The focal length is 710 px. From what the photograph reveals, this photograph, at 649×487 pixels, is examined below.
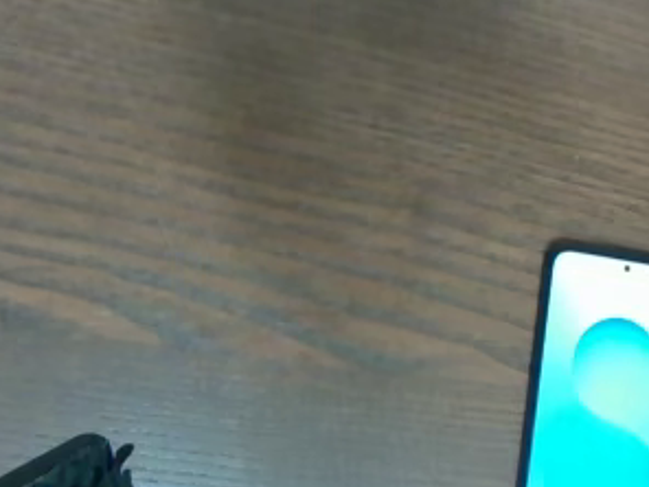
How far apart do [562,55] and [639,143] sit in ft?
0.183

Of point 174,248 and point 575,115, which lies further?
point 575,115

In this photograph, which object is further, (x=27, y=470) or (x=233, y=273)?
(x=233, y=273)

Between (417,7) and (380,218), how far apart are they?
9.8 centimetres

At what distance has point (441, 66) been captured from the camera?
315 mm

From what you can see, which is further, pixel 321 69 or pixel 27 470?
pixel 321 69

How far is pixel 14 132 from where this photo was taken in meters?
0.296

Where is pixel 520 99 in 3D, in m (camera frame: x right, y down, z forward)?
(0.090, -0.066, 0.317)

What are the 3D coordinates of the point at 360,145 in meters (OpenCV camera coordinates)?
(0.016, -0.042, 0.308)

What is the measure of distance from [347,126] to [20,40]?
13.2 centimetres

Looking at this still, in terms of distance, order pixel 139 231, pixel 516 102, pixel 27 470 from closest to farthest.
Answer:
pixel 27 470 < pixel 139 231 < pixel 516 102

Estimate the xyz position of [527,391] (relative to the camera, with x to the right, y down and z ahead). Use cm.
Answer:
(8.9, 6.5, 30.3)

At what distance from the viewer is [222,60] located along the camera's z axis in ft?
1.005

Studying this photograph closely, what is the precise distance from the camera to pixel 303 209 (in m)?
0.303

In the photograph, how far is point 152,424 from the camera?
0.950ft

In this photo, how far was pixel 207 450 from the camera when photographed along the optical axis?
0.290 meters

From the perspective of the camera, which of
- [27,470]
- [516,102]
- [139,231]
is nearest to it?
[27,470]

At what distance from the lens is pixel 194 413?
0.291 m

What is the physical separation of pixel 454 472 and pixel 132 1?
0.776ft

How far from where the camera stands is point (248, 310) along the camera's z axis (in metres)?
0.297

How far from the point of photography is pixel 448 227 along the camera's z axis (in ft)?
1.009

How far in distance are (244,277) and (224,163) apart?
0.156ft

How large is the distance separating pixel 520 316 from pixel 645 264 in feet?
0.207
